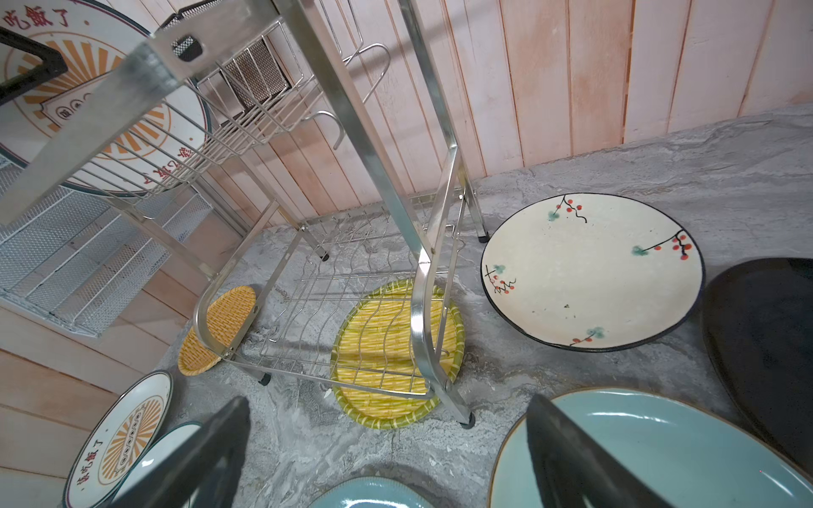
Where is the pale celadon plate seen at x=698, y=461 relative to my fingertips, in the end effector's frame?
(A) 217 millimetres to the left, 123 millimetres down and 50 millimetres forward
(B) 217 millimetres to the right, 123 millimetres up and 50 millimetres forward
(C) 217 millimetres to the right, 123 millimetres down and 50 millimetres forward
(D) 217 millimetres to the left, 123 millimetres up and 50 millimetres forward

C

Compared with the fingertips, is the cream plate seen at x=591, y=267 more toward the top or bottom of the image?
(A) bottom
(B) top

B

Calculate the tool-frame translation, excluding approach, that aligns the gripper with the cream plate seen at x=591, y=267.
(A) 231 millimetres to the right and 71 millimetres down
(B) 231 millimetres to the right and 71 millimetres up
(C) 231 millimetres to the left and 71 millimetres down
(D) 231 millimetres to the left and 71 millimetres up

A

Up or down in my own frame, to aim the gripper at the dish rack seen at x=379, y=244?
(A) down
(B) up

A

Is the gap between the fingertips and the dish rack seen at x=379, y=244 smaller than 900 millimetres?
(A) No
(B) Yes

B

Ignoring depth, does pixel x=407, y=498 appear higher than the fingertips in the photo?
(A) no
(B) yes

A

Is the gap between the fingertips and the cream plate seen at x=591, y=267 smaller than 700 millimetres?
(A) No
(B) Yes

B

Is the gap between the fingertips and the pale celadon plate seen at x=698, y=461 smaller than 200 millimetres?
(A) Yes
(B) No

B

